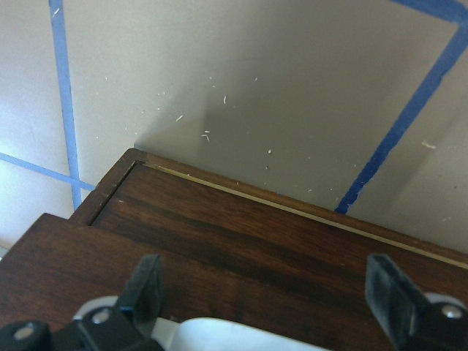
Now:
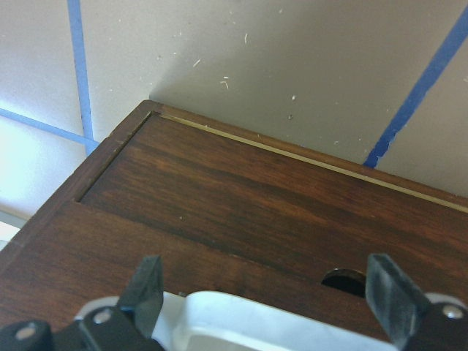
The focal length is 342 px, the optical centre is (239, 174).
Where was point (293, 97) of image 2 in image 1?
[269, 151]
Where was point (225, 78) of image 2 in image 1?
[206, 132]
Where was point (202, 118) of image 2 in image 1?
[185, 166]
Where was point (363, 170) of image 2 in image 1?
[335, 217]
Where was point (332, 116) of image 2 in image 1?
[305, 168]
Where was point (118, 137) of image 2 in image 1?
[103, 189]
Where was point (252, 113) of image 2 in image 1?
[232, 163]
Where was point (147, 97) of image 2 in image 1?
[132, 146]
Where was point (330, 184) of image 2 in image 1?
[304, 232]
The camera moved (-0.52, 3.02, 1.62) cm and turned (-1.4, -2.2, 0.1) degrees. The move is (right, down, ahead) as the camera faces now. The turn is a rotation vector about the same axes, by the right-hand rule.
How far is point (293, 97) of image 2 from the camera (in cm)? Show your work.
Same point in image 1: (269, 151)
Lens distortion: small
Without the rotation = (269, 151) rotated by (1.4, 2.2, -0.1) degrees = (282, 142)
Shift in y = 142 - 97 = 45 px
Pixels from centre = 142 - 174 = -32 px
Depth = (focal length × move down - pixels from centre × move ahead) / shift = (342 × 3.02 - (-32) × 1.62) / 45 = (1032.84 - (-51.84)) / 45 = 1084.68 / 45 = 24.1 cm
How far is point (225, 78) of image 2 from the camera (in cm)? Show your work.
Same point in image 1: (206, 132)
Lens distortion: small
Without the rotation = (206, 132) rotated by (1.4, 2.2, -0.1) degrees = (219, 124)
Shift in y = 124 - 78 = 46 px
Pixels from centre = 124 - 174 = -50 px
Depth = (focal length × move down - pixels from centre × move ahead) / shift = (342 × 3.02 - (-50) × 1.62) / 46 = (1032.84 - (-81)) / 46 = 1113.84 / 46 = 24.2 cm
